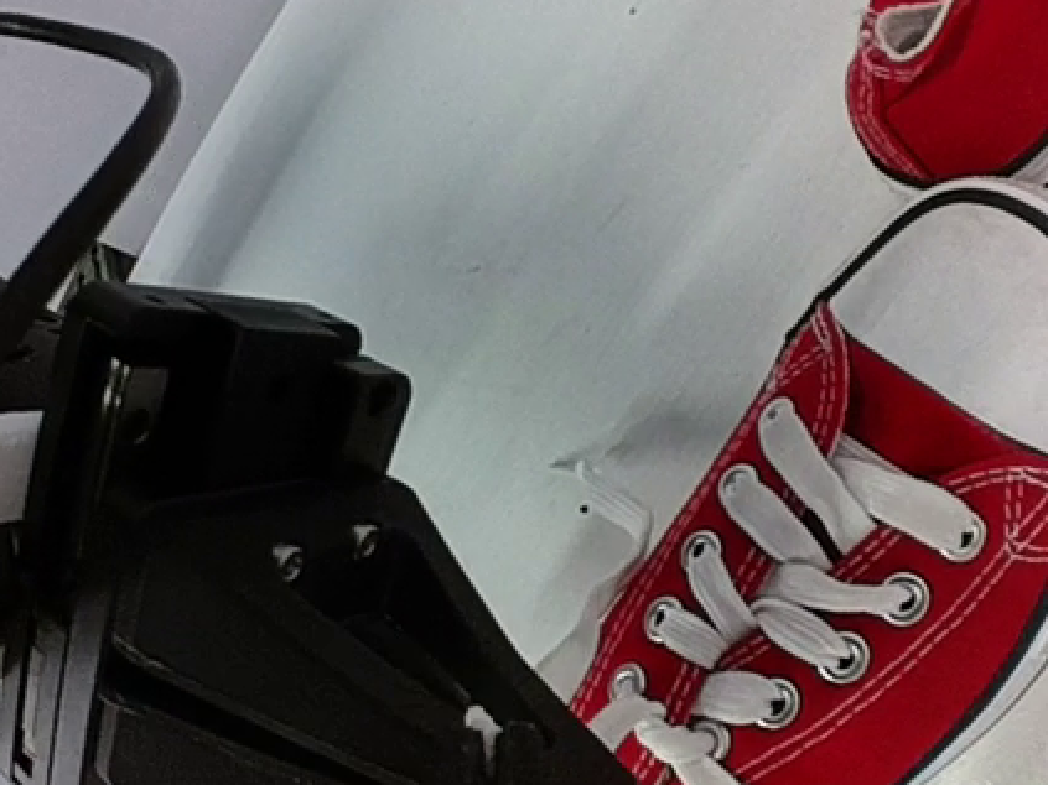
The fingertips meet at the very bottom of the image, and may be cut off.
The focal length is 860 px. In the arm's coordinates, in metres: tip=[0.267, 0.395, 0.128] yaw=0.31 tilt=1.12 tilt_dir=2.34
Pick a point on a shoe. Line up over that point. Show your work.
Shoe: pixel (895, 538)
Spot straight below the gripper: (780, 727)
Error right in the image ≈ 0.026 m
Error up in the image ≈ 0.033 m
Image right, in the arm's axes = (cos(yaw), sin(yaw)) = (cos(0.31), sin(0.31)) = (0.952, 0.305)
Image up, in the arm's axes = (-sin(yaw), cos(yaw)) = (-0.305, 0.952)
Move = error right * image right + error up * image up = 0.026 * (0.952, 0.305) + 0.033 * (-0.305, 0.952) = (0.015, 0.039) m
Goal = tip + move = (0.267, 0.395) + (0.015, 0.039) = (0.282, 0.434) m
Distance to move = sqrt(0.015^2 + 0.039^2) = 0.042 m
Lined up already (within 0.02 m)? 0.042 >= 0.02, so no
